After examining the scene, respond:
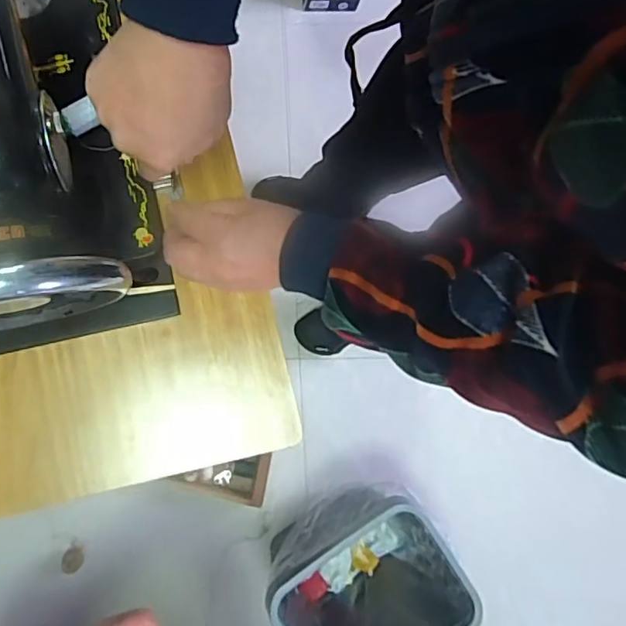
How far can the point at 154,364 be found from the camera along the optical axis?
1.504 feet

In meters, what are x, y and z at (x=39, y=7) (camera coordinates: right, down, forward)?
(-0.272, -0.301, 0.473)

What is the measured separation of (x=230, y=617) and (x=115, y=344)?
3.080 feet

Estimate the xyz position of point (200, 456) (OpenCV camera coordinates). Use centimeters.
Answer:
(-9.3, 10.9, 45.7)

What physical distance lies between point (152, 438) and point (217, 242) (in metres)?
0.16

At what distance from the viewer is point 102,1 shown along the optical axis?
1.520 ft

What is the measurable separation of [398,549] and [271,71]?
3.337ft

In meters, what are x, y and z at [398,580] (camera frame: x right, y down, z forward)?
(0.121, 0.425, 1.073)

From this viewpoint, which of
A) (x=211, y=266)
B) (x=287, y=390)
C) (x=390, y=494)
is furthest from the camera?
(x=390, y=494)

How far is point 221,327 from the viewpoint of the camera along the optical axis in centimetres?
47.4

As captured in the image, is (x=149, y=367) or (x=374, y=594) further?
(x=374, y=594)

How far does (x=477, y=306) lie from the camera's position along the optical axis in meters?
0.37

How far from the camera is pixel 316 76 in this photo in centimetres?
129.6

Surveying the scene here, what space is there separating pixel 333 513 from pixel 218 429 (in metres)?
0.57

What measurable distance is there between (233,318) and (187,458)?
11.4 cm

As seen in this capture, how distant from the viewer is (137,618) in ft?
2.20

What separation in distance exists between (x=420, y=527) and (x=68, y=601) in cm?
67.8

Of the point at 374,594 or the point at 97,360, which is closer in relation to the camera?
the point at 97,360

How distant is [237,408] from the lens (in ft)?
1.54

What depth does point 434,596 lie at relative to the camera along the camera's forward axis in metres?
1.01

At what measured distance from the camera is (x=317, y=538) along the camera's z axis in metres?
0.96

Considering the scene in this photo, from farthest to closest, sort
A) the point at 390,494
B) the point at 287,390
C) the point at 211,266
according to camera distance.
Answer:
the point at 390,494 → the point at 287,390 → the point at 211,266
